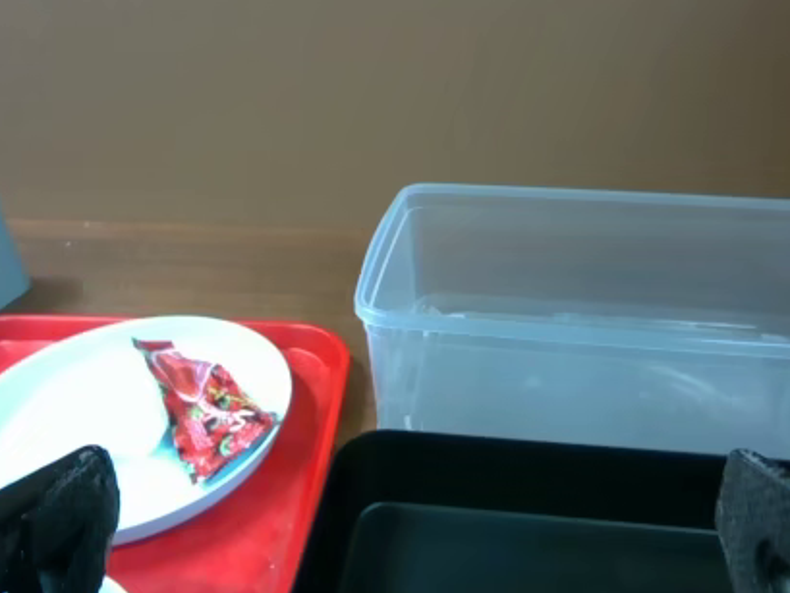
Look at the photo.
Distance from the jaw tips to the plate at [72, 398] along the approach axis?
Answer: 23.8 centimeters.
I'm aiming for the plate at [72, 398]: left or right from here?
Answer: Left.
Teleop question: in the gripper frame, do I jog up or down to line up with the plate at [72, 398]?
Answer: Down.
